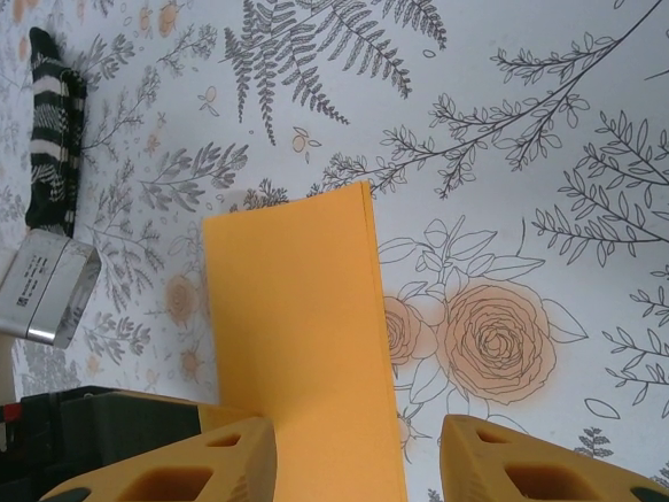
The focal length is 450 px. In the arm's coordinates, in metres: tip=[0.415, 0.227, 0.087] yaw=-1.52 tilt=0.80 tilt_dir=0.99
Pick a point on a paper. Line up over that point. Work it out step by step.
Paper: at (297, 333)
Spot straight below the gripper: (495, 375)
Offset right in the picture ≈ -0.091 m
Offset up in the picture ≈ 0.006 m
Picture right, in the arm's axes = (cos(yaw), sin(yaw)) = (cos(-1.52), sin(-1.52)) = (0.051, -0.999)
Picture up, in the arm's axes = (-sin(yaw), cos(yaw)) = (0.999, 0.051)
Move = offset right · picture right + offset up · picture up = -0.091 · (0.051, -0.999) + 0.006 · (0.999, 0.051) = (0.001, 0.091) m
Goal = tip + move = (0.415, 0.227) + (0.001, 0.091) = (0.416, 0.318) m
Distance to move = √(0.001² + 0.091²) = 0.091 m
Lined up to begin with (within 0.02 m)? 0.091 ≥ 0.02, so no
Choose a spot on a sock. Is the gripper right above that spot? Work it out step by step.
Sock: at (54, 128)
Spot straight below the gripper: (495, 375)
Offset right in the picture ≈ -0.331 m
Offset up in the picture ≈ 0.140 m
Picture right, in the arm's axes = (cos(yaw), sin(yaw)) = (cos(-1.52), sin(-1.52)) = (0.051, -0.999)
Picture up, in the arm's axes = (-sin(yaw), cos(yaw)) = (0.999, 0.051)
Move = offset right · picture right + offset up · picture up = -0.331 · (0.051, -0.999) + 0.140 · (0.999, 0.051) = (0.123, 0.338) m
Goal = tip + move = (0.415, 0.227) + (0.123, 0.338) = (0.538, 0.565) m
Distance to move = √(0.123² + 0.338²) = 0.360 m
Lined up (within 0.02 m)? 0.360 ≥ 0.02, so no
